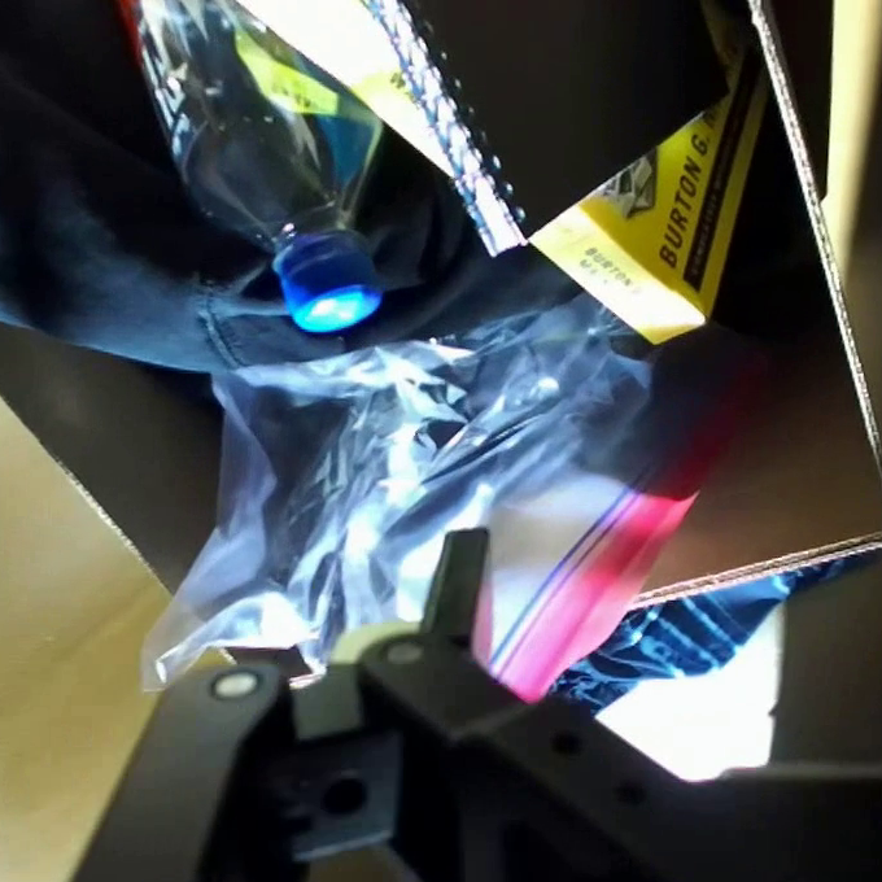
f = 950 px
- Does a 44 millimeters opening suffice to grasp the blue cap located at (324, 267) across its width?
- yes
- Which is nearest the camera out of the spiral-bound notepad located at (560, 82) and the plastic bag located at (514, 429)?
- the spiral-bound notepad
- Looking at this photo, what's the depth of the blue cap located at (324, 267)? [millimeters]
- 314 millimeters
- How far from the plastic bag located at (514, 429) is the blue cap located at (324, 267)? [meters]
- 0.120 meters
